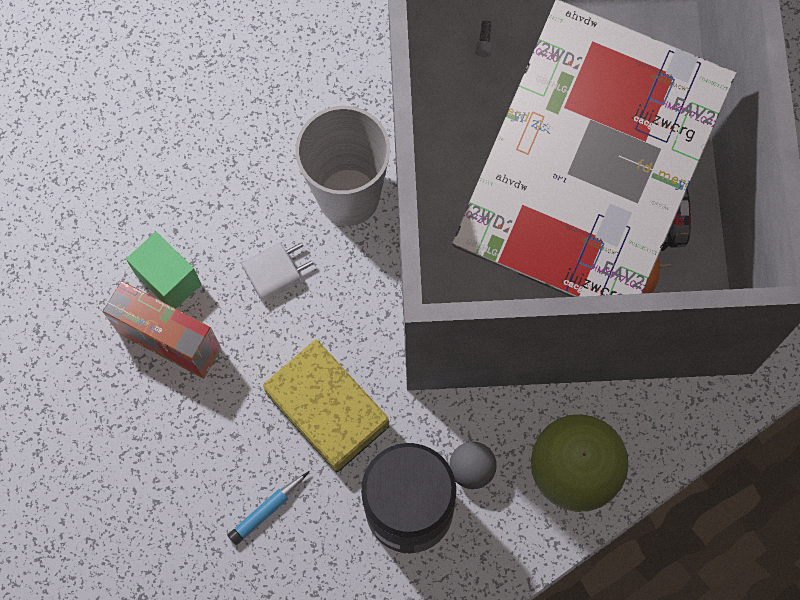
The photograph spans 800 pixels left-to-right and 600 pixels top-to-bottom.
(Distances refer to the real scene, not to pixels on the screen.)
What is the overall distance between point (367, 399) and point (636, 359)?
0.226 metres

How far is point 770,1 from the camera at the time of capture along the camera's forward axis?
1.155 meters

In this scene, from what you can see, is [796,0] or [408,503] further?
[796,0]

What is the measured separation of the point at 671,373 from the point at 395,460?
26.8 centimetres

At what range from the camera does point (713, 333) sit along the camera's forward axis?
1158 mm

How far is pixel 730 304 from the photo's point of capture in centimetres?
108.7

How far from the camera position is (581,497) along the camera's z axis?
1.209 metres

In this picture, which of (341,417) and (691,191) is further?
(691,191)

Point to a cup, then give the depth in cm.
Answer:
(344,162), 133.7 cm

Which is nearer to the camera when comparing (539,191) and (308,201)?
(539,191)

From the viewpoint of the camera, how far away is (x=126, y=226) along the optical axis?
134.2 cm

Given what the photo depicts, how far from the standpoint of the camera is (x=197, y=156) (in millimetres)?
1360

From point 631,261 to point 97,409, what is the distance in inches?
18.75

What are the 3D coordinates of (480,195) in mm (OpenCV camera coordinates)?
(63, -82, 1174)

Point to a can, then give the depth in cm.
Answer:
(409, 497), 116.0 cm

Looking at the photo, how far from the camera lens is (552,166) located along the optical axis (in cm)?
117.0

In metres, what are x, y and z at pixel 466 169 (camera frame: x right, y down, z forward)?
(0.060, -0.118, 1.351)

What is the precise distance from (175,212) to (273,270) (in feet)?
0.367

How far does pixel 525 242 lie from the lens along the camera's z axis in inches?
46.11
